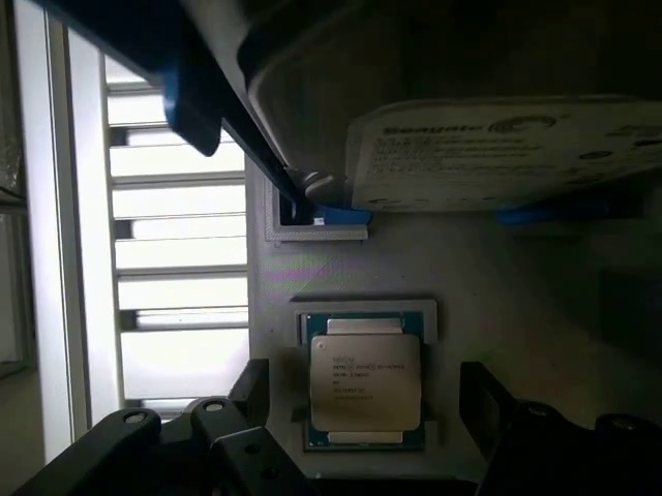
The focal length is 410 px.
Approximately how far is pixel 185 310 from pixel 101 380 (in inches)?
1.96

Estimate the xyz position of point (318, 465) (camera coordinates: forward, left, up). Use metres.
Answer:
(0.167, 0.005, -0.088)

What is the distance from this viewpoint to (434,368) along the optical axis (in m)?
0.167

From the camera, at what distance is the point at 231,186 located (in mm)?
174

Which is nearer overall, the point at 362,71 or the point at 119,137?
the point at 362,71

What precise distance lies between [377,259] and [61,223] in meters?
0.138

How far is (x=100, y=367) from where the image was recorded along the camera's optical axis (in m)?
0.179

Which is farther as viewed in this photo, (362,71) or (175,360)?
(175,360)

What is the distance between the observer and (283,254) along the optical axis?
0.549 ft

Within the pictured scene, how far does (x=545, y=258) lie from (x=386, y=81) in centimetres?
15.1

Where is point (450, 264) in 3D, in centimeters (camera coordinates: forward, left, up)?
(16.6, -4.9, -0.5)

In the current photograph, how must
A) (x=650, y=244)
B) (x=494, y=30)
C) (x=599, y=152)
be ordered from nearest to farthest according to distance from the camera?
(x=494, y=30) → (x=599, y=152) → (x=650, y=244)

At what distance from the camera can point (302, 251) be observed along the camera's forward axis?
6.57 inches

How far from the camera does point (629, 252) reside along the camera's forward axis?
0.163 meters

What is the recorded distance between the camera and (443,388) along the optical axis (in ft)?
0.548

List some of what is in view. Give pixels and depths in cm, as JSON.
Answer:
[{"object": "cpu", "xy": [366, 379], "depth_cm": 15.4}, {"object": "pale grey holder", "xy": [430, 321], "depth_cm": 15.6}]

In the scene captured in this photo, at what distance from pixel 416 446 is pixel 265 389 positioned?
0.066 metres

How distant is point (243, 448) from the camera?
0.079 meters
